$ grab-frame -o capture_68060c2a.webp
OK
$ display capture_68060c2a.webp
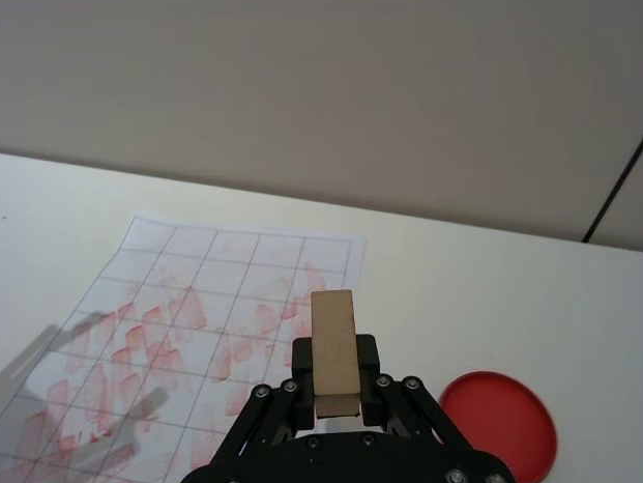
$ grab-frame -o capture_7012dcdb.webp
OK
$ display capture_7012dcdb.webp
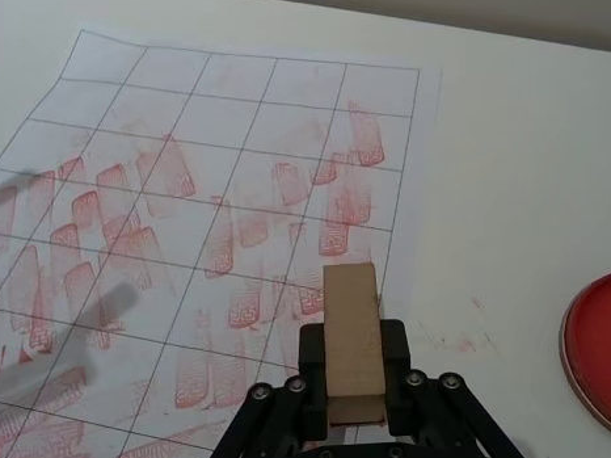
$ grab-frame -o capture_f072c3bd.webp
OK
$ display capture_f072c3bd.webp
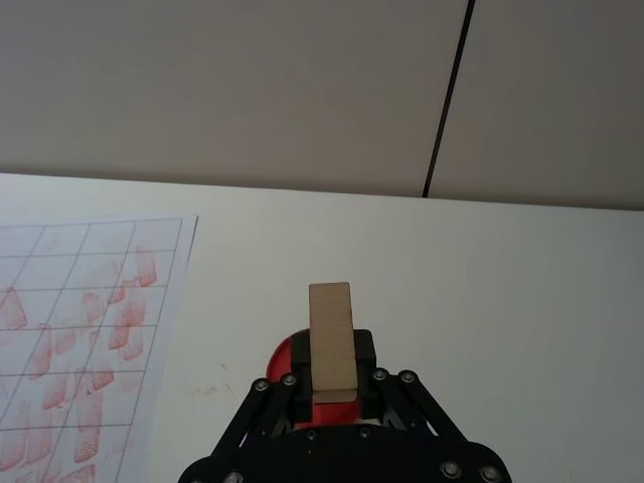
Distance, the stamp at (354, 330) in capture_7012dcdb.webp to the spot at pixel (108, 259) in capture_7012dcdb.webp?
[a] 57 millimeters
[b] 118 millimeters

b

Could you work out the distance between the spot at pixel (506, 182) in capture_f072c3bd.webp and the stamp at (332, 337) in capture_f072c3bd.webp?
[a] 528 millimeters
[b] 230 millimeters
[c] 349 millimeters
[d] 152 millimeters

b

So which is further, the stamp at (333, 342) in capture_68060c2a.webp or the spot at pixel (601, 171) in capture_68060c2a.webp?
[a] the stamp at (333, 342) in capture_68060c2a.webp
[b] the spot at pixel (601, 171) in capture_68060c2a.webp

b

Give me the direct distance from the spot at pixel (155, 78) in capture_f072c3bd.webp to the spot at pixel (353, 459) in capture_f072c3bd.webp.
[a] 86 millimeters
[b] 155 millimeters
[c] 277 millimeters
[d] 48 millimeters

c

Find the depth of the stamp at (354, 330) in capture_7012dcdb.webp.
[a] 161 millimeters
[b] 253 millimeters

a

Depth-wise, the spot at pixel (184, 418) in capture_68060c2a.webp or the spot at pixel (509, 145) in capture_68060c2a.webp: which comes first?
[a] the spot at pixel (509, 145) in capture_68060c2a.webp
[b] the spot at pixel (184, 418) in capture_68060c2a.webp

b

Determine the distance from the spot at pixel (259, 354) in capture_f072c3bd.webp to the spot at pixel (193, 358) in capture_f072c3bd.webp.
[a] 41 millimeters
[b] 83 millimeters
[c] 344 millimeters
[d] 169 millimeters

a

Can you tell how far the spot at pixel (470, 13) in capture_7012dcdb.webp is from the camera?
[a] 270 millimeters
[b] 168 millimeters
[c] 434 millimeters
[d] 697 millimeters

a

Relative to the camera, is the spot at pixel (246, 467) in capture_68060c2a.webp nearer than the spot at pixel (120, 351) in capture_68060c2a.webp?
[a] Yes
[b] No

a

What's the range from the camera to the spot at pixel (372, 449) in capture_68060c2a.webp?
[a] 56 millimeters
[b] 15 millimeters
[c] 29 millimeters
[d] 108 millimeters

d

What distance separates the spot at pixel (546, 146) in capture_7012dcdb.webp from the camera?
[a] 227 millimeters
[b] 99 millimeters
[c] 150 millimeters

a

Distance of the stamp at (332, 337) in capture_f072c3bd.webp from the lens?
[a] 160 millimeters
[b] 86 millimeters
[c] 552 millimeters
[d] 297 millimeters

a

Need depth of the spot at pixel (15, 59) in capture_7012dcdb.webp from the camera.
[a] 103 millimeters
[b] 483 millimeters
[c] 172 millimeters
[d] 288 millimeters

d

